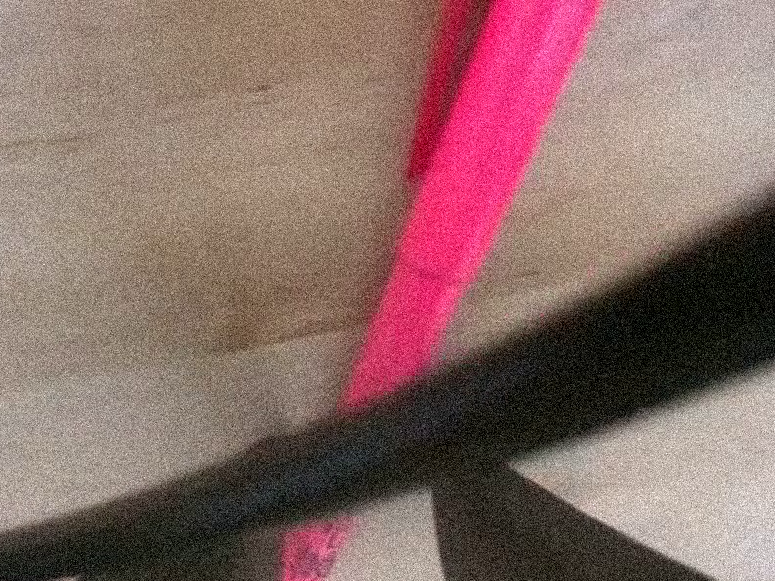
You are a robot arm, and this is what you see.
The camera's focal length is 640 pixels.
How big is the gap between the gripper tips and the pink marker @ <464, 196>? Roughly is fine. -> 5 centimetres
